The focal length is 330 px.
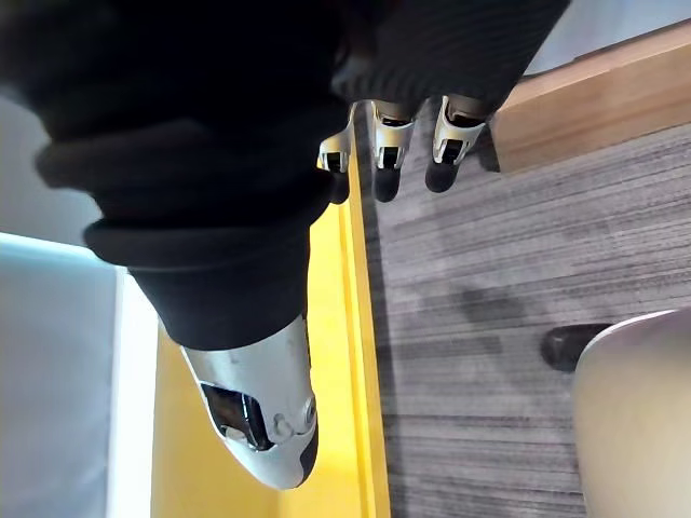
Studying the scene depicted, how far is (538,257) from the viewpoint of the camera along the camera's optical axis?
550mm

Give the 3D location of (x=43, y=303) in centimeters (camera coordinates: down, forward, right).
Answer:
(8.1, 75.2, -68.7)

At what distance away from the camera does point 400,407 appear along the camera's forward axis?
24.19 inches

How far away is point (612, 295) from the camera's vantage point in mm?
494

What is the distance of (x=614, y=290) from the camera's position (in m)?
0.49

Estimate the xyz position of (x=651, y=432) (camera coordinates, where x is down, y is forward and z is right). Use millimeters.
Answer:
(62, 119, 118)

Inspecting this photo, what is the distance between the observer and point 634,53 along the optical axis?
37.2 centimetres

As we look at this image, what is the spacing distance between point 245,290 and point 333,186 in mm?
30

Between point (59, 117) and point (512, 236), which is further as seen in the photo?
point (512, 236)

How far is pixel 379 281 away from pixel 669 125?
524 mm

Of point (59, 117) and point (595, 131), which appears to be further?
point (595, 131)

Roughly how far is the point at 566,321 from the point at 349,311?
34.5cm

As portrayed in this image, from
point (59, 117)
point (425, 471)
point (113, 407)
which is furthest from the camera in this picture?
point (113, 407)

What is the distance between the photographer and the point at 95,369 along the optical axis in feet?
2.69

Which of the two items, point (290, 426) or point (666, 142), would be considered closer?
point (290, 426)

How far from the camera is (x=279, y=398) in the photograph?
7.8 cm

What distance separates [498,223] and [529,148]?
0.13 m

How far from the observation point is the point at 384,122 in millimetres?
140

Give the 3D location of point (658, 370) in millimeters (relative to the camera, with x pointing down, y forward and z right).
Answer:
(40, 125, 126)

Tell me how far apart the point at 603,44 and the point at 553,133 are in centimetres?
13.1

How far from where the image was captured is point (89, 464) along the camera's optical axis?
2.511ft

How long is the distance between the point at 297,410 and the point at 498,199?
62.1cm

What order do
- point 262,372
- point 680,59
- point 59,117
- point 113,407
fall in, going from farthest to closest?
point 113,407
point 680,59
point 262,372
point 59,117
